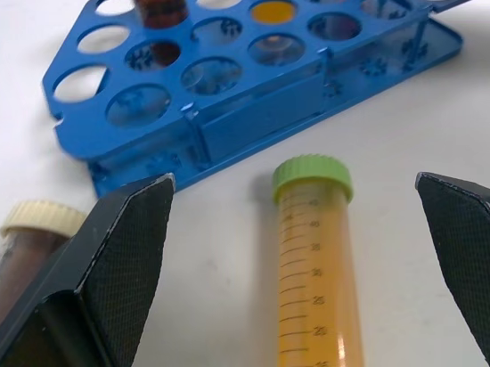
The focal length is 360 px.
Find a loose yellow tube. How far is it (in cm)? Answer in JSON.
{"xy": [317, 269], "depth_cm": 12.3}
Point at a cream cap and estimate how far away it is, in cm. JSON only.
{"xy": [44, 216], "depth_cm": 13.9}
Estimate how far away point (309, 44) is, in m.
0.175
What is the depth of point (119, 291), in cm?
6.5
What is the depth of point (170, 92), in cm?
16.1
